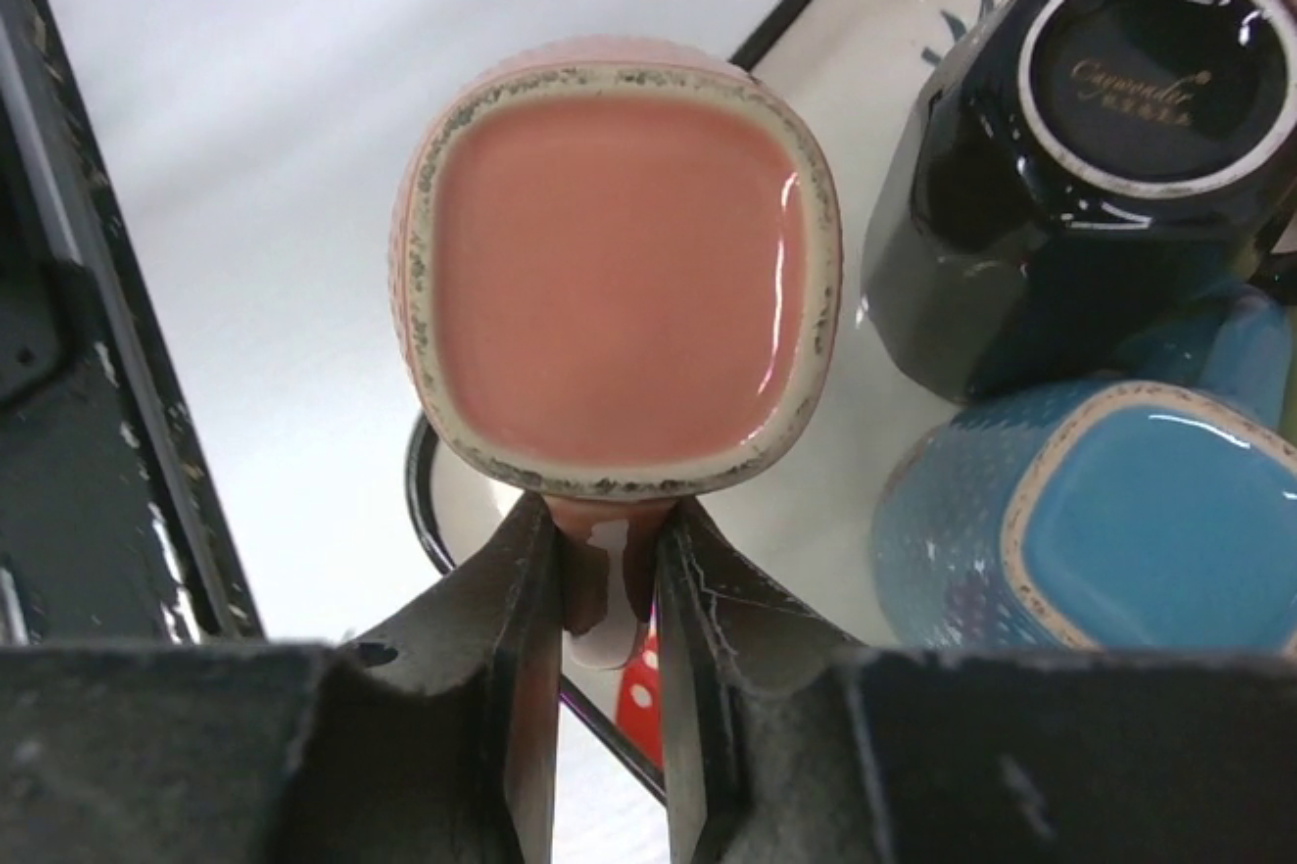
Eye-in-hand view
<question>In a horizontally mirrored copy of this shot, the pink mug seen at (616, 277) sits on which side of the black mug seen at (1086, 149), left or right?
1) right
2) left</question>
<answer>1</answer>
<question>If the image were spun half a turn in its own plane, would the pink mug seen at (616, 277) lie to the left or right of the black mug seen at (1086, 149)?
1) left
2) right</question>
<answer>2</answer>
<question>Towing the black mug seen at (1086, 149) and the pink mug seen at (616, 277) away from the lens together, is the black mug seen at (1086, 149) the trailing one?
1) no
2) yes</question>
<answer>1</answer>
